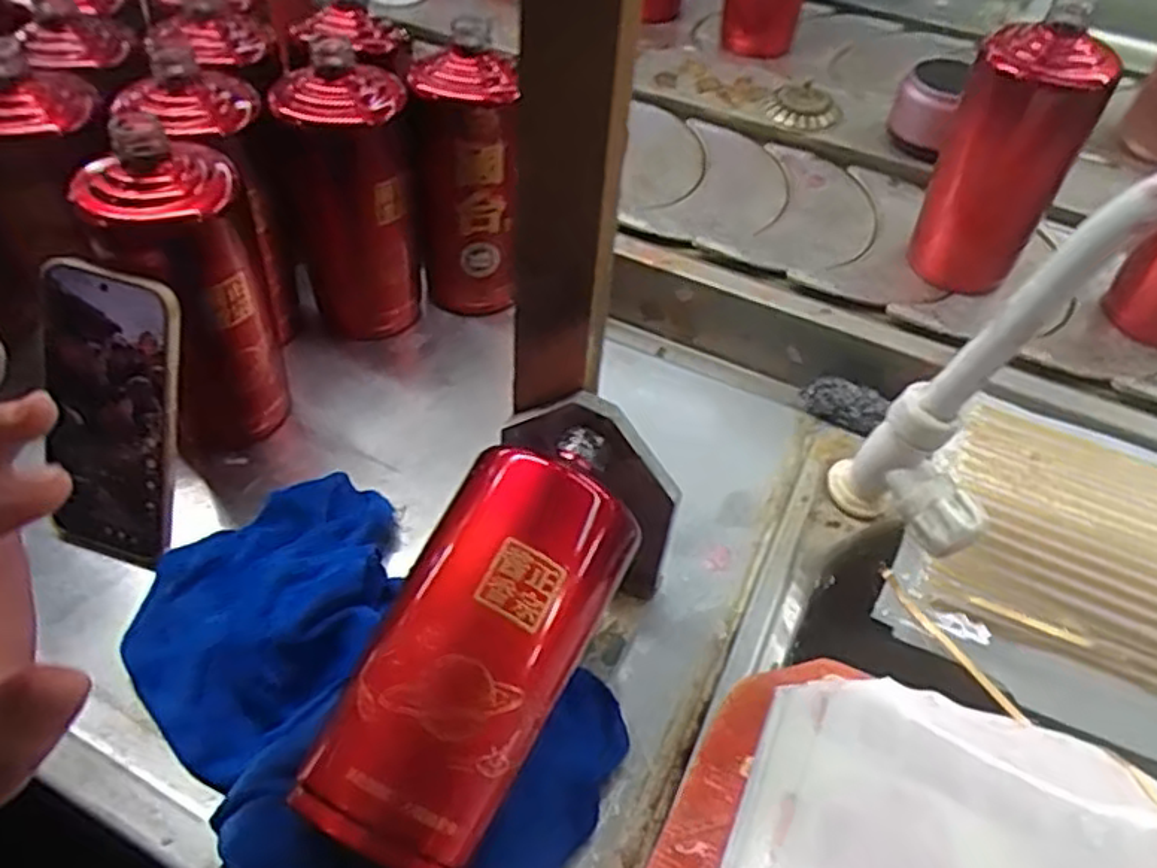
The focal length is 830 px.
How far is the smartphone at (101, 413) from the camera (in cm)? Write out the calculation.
Opposite edges: (109, 269), (109, 556)
Actual size parallel to the image plane ~ 15.3 cm
Size in pixels = 556 - 269 = 287 px
Depth = focal length * actual size / size in pixels = 830 * 15.3 / 287 = 44.2 cm
